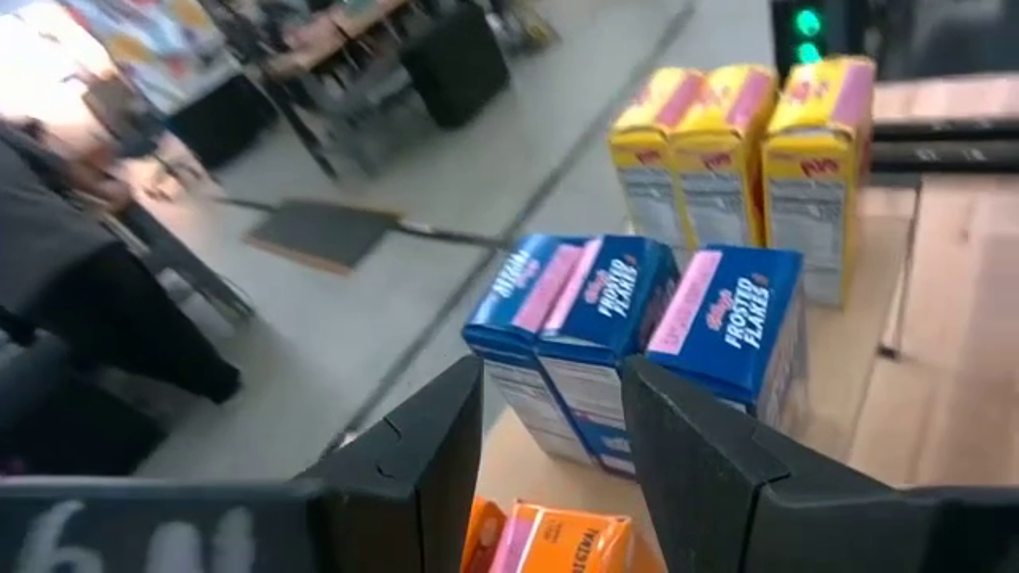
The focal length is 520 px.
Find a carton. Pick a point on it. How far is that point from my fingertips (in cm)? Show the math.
Where the fingertips would meet: pixel (560, 380), depth ≈ 11.0 cm
Carton: pixel (515, 307), depth ≈ 23.8 cm
Forward = object depth - fingertip depth = 23.8 - 11.0 = 12.8 cm
Right of the fingertips ≈ -0.9 cm
Down from the fingertips ≈ -1.1 cm
Straight-line distance = sqrt(forward^2 + right^2 + down^2) = sqrt(12.8^2 + (-0.9)^2 + (-1.1)^2) = 12.9 cm
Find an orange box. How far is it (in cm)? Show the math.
Position in the image: (558, 540)
Opposite edges: (502, 537), (640, 537)
Size in pixels = 640 - 502 = 138 px
Actual size ≈ 4.4 cm
Depth = focal length * actual size / size in pixels = 520 * 4.4 / 138 = 16.6 cm
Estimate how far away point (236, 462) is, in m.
2.02
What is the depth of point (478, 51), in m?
3.41
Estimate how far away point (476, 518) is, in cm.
17.5
